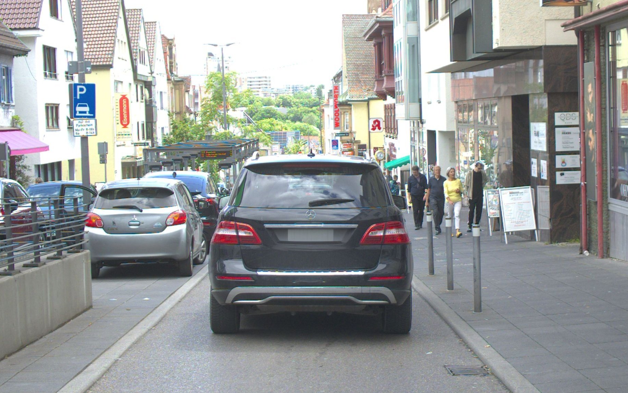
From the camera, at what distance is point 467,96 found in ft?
113

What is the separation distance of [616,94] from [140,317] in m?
8.42

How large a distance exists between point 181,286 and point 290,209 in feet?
19.6

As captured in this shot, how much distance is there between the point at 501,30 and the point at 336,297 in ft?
43.7

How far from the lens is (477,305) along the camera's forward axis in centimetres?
1353

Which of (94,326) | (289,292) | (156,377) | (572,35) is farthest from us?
(572,35)

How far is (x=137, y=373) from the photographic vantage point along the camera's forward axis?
9.20m

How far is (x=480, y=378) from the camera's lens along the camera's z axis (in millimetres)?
9072

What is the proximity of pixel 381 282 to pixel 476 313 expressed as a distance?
3139 mm

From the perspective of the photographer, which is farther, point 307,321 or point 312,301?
point 307,321

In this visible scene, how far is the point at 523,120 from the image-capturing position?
25691 mm

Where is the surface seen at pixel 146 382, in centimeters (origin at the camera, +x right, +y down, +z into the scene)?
(-125, 138, 879)

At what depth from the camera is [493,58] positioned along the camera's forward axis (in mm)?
25922

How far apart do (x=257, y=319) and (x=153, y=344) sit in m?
1.02

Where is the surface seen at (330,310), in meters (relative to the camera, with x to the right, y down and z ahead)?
(0.15, 1.03, 10.65)

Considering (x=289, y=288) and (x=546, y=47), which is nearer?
(x=289, y=288)

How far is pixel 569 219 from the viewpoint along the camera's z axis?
72.1 ft

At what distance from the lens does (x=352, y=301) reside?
33.7 feet

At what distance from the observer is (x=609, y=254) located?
17748 millimetres

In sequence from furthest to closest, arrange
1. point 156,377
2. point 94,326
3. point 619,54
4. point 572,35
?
point 572,35 > point 619,54 > point 94,326 > point 156,377

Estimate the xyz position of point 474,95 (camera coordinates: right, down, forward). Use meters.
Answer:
(4.44, -2.77, 32.70)

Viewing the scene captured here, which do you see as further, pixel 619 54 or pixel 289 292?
pixel 619 54

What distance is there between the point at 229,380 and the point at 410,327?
8.40ft
